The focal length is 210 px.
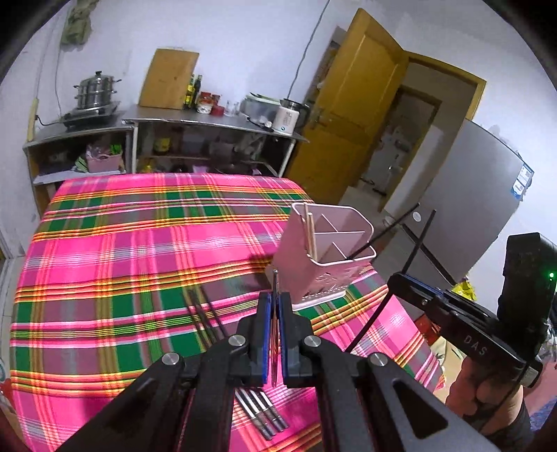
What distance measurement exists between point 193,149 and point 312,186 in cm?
106.9

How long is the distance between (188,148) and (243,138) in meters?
0.420

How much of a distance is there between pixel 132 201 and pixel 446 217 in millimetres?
1314

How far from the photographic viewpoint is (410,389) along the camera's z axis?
0.153 ft

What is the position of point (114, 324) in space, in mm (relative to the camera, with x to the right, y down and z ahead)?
(-215, 109, 210)

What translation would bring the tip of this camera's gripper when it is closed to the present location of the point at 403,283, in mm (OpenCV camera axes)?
(108, -1, 26)

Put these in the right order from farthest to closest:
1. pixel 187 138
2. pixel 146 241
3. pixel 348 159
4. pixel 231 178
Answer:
pixel 348 159 > pixel 187 138 > pixel 231 178 > pixel 146 241

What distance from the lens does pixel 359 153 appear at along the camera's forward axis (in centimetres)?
184.6

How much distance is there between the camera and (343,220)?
383 mm

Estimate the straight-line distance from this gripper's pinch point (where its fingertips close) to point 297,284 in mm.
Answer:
184

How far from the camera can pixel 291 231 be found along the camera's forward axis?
1.008 feet

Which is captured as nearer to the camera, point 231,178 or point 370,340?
point 370,340

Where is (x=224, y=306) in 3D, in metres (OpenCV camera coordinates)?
(-0.076, 0.093, 0.301)

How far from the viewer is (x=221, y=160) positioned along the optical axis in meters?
1.442

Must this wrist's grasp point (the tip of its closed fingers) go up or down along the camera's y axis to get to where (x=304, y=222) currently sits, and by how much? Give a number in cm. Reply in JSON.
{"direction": "up", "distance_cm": 6.2}

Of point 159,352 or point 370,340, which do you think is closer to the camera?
point 159,352

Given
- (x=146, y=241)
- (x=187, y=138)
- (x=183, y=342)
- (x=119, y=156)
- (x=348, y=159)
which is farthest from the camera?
(x=348, y=159)

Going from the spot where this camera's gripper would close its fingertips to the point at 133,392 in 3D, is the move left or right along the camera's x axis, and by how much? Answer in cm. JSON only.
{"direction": "left", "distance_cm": 4.6}

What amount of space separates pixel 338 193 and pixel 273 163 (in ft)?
2.928

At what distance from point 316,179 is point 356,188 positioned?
182.0 cm

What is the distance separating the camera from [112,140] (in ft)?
2.651

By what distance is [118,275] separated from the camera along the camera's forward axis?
26.0 cm

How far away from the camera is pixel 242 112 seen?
4.611 ft

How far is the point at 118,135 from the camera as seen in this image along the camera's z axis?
0.810m

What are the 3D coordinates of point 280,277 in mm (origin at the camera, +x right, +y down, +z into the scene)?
(7, 56, 348)

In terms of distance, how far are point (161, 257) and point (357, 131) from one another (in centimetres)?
188.9

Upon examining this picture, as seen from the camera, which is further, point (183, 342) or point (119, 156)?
point (119, 156)
